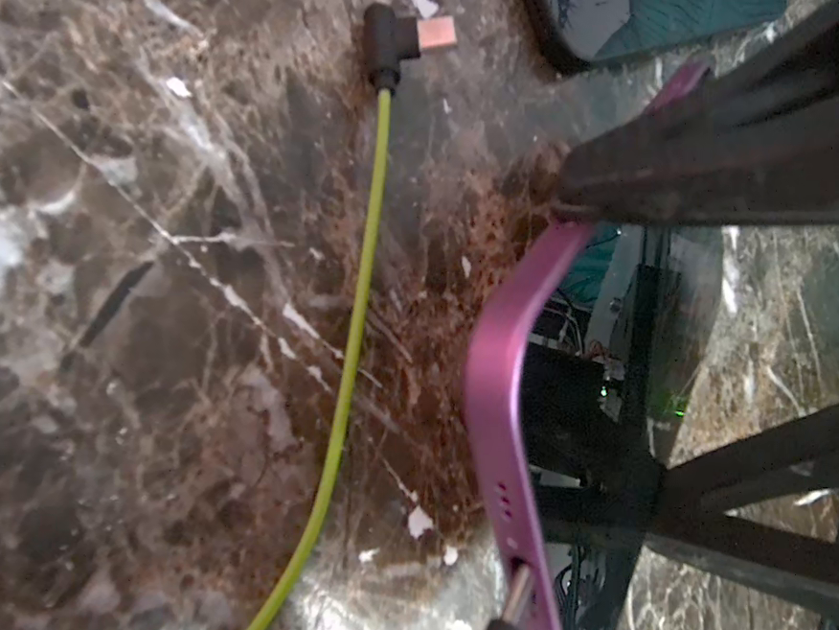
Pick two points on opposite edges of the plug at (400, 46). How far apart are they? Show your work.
Actual size ≈ 1.9 cm
Opposite edges: (364, 46), (452, 46)
Apparent size = 452 - 364 = 88 px
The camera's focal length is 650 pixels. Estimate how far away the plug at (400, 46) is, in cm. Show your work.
Depth = focal length · actual size / apparent size = 650 · 1.9 / 88 = 14.0 cm
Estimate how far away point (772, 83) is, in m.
0.101
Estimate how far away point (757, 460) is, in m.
0.147
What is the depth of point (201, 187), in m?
0.119
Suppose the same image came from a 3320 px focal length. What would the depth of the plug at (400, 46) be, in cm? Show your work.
Depth = focal length · actual size / apparent size = 3320 · 1.9 / 88 = 71.7 cm
